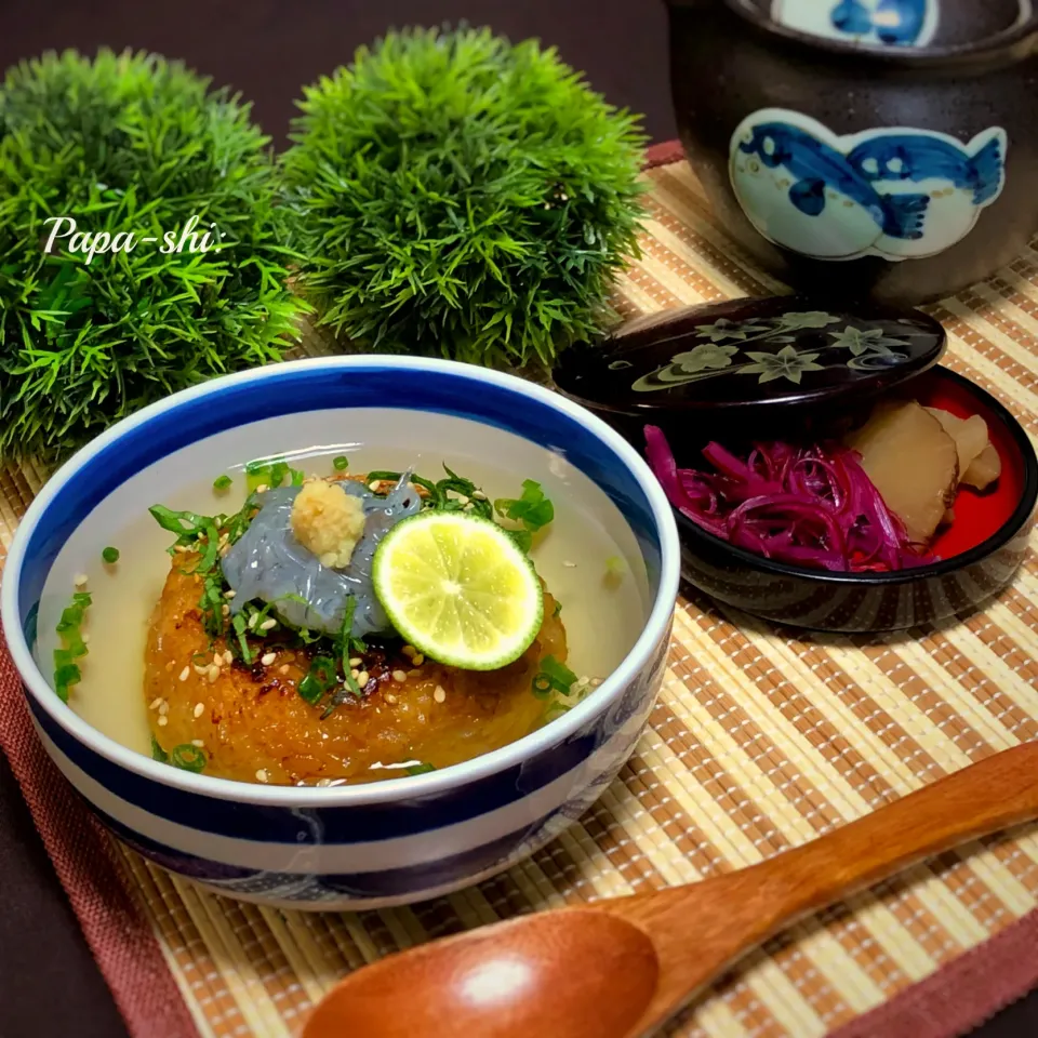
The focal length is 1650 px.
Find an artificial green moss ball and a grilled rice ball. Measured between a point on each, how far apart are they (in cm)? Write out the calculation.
Artificial green moss ball: pixel (463, 198), depth ≈ 41.4 cm
Grilled rice ball: pixel (355, 730), depth ≈ 32.9 cm
Gap across the image ≈ 12.4 cm
Depth gap = 41.4 - 32.9 = 8.5 cm
Distance = √(gap across the image² + depth gap²) = √(12.4² + 8.5²) = 15.0 cm
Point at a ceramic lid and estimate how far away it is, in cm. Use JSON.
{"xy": [752, 358], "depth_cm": 39.5}
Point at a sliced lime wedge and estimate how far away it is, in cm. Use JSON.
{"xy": [458, 589], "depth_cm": 33.2}
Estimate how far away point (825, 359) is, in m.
0.39
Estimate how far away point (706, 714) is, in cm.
36.4
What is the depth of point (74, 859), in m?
0.34
